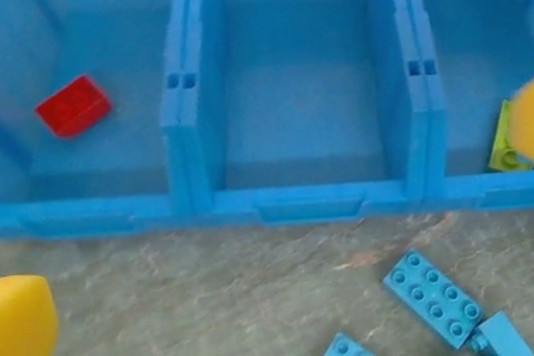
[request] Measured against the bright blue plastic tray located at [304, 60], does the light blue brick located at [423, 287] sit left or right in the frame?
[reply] right
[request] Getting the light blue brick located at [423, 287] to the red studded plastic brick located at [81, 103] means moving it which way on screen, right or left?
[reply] left
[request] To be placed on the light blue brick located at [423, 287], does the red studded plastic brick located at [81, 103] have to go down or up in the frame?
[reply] down
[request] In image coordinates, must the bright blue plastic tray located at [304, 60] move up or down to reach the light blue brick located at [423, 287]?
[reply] down
